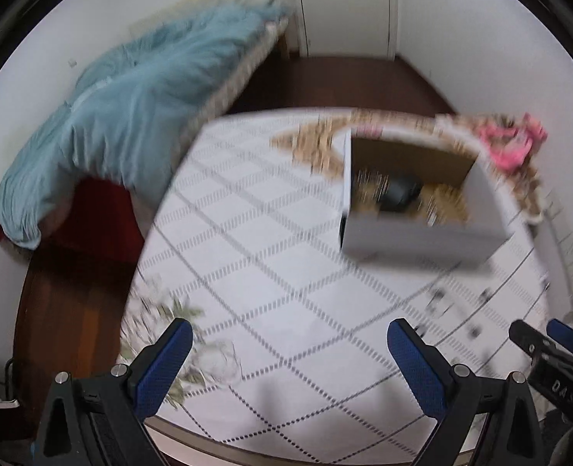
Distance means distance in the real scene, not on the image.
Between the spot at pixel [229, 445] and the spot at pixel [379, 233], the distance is 250 millimeters.
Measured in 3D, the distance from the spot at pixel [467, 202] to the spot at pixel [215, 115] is 549 millimeters.
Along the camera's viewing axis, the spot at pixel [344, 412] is 162 millimeters out.
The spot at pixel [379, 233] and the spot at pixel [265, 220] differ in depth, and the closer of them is the spot at pixel [379, 233].
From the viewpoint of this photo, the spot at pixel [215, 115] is 515 millimeters away.
